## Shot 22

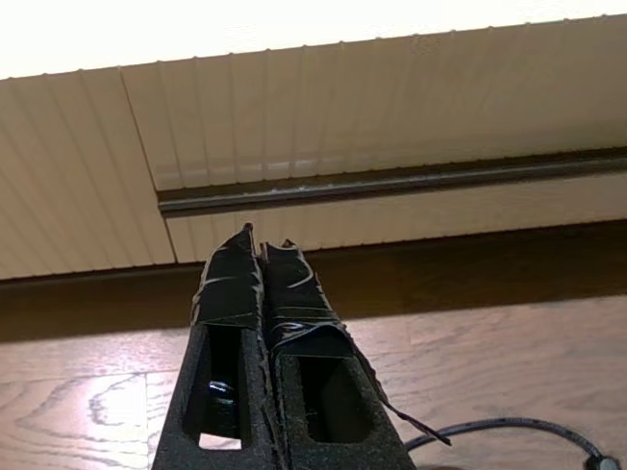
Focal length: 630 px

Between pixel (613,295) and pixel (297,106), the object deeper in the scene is pixel (613,295).
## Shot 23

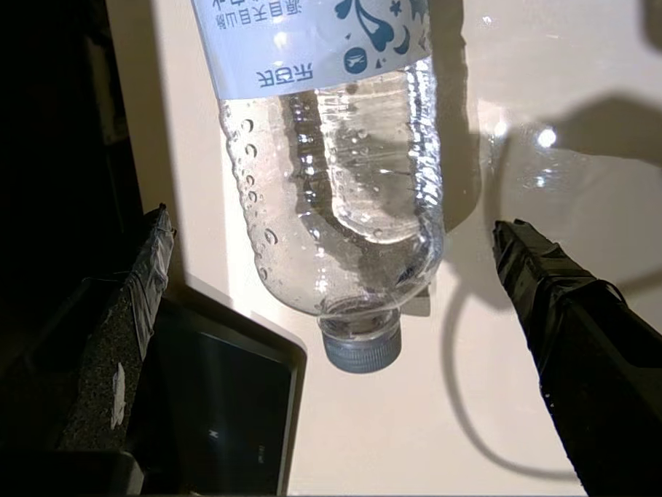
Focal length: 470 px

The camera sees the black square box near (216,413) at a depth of 345 mm.
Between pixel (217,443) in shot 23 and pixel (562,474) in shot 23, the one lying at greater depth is pixel (217,443) in shot 23.
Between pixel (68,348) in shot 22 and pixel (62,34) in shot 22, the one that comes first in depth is pixel (62,34) in shot 22.
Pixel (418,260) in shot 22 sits 737 mm from the camera.
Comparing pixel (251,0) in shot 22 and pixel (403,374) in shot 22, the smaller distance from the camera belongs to pixel (251,0) in shot 22.
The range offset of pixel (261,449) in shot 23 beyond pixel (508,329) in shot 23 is 131 mm.
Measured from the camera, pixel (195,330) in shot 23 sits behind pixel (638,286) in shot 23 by 122 mm.
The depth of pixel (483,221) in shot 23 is 203 mm.
